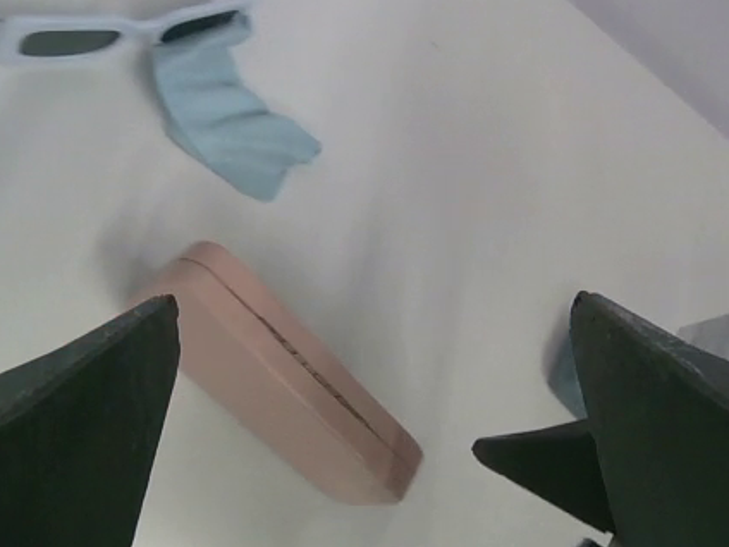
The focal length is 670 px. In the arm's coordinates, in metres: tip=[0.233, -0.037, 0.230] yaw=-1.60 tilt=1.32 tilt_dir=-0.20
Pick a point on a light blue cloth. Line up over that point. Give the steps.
Light blue cloth: pixel (217, 119)
Going straight down, the gripper lands at: (110, 418)
Gap right in the image ≈ 0.033 m
Gap up in the image ≈ 0.170 m
Image right, in the arm's axes = (cos(yaw), sin(yaw)) = (cos(-1.60), sin(-1.60)) = (-0.029, -1.000)
Image up, in the arm's axes = (-sin(yaw), cos(yaw)) = (1.000, -0.029)
Move = gap right × image right + gap up × image up = 0.033 × (-0.029, -1.000) + 0.170 × (1.000, -0.029) = (0.169, -0.038) m
Target = tip + move = (0.233, -0.037) + (0.169, -0.038) = (0.402, -0.075) m
Distance to move = √(0.169² + (-0.038)²) = 0.173 m
Already lined up (within 0.02 m)? 0.173 ≥ 0.02, so no
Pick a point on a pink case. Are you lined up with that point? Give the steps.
Pink case: pixel (263, 367)
Going straight down, the gripper lands at: (110, 418)
Gap right in the image ≈ 0.051 m
Gap up in the image ≈ 0.021 m
Image right, in the arm's axes = (cos(yaw), sin(yaw)) = (cos(-1.60), sin(-1.60)) = (-0.029, -1.000)
Image up, in the arm's axes = (-sin(yaw), cos(yaw)) = (1.000, -0.029)
Move = gap right × image right + gap up × image up = 0.051 × (-0.029, -1.000) + 0.021 × (1.000, -0.029) = (0.020, -0.052) m
Target = tip + move = (0.233, -0.037) + (0.020, -0.052) = (0.253, -0.089) m
Distance to move = √(0.020² + (-0.052)²) = 0.056 m
Lined up (within 0.02 m)? 0.056 ≥ 0.02, so no
